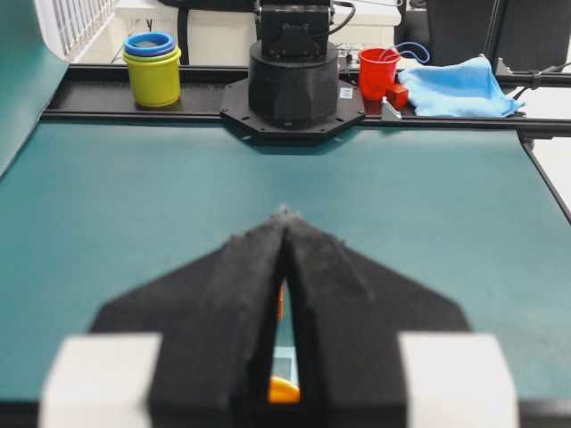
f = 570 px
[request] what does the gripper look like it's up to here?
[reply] reaching for small objects on the table
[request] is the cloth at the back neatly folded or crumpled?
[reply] crumpled
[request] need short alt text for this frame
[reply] A dark gripper over a teal tabletop, with a black robot base and colorful cups along the back edge.
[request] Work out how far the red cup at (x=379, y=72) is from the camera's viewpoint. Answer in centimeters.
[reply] In camera coordinates, the red cup at (x=379, y=72) has a depth of 80.3 cm.
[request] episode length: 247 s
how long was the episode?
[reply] The episode was 247 s long.
